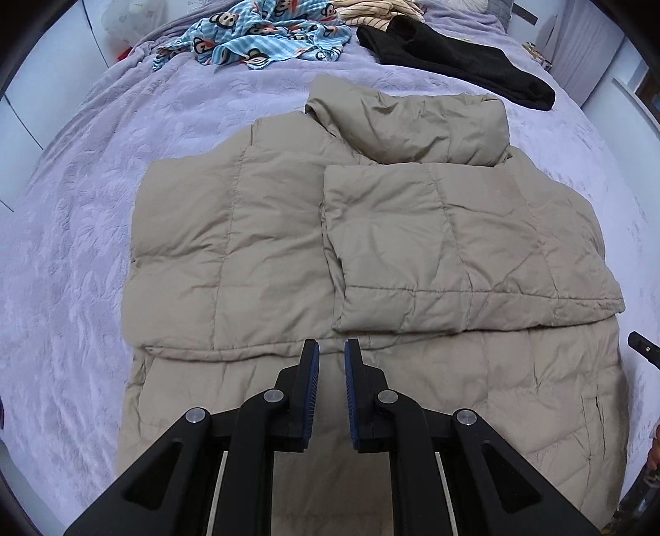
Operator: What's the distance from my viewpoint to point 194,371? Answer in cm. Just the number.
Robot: 14.9
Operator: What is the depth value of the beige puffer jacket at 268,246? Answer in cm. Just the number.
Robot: 16.9
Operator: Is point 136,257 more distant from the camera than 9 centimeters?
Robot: Yes.
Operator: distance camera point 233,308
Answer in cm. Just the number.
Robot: 15.3
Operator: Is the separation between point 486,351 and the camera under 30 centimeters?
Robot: Yes.
